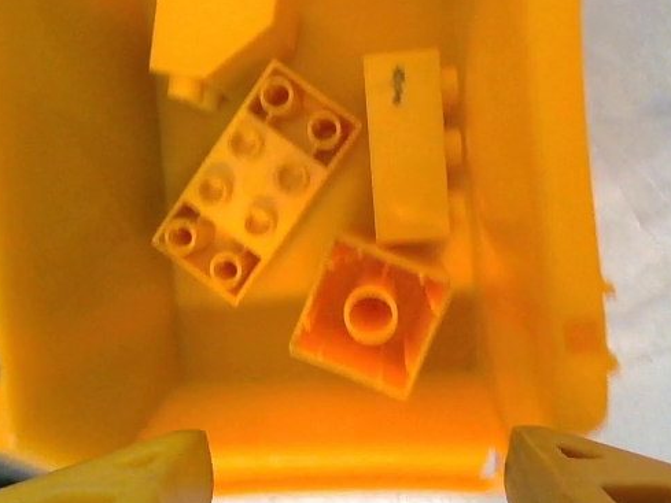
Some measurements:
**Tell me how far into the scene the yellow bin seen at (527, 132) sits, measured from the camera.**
Roughly 0.099 metres from the viewpoint.

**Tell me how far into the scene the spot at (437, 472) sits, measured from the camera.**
Roughly 0.138 metres from the viewpoint.

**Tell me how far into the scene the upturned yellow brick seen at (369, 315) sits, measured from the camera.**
Roughly 0.136 metres from the viewpoint.

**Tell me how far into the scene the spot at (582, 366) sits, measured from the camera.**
Roughly 0.095 metres from the viewpoint.

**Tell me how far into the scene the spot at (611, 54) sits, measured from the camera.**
Roughly 0.160 metres from the viewpoint.

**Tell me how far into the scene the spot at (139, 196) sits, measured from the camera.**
Roughly 0.159 metres from the viewpoint.

